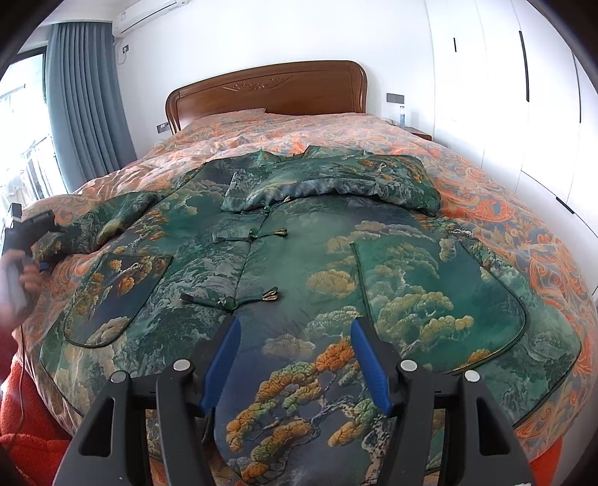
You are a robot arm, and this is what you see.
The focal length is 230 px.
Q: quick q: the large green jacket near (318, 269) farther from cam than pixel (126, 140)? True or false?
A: false
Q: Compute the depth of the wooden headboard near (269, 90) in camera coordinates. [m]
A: 1.513 meters
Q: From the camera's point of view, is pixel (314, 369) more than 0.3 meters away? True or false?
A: false
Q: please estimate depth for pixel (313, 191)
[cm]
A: 32.5 centimeters
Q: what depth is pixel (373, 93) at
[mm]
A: 1645 millimeters
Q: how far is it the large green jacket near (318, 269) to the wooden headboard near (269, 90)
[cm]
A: 192.4 centimeters
